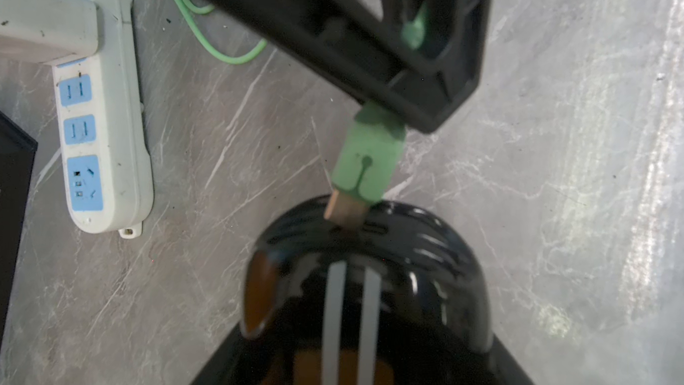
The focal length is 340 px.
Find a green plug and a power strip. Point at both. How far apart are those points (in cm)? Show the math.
Green plug: pixel (369, 161), depth ≈ 6.3 cm
Power strip: pixel (103, 140), depth ≈ 21.1 cm
Offset across the image ≈ 16.2 cm
Depth offset = 21.1 - 6.3 = 14.8 cm
Total distance = sqrt(offset across the image^2 + depth offset^2) = sqrt(16.2^2 + 14.8^2) = 21.9 cm
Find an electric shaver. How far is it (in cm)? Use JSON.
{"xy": [358, 291], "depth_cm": 6.1}
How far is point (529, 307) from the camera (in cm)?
15.2
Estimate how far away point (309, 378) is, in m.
0.066
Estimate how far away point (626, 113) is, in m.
0.135
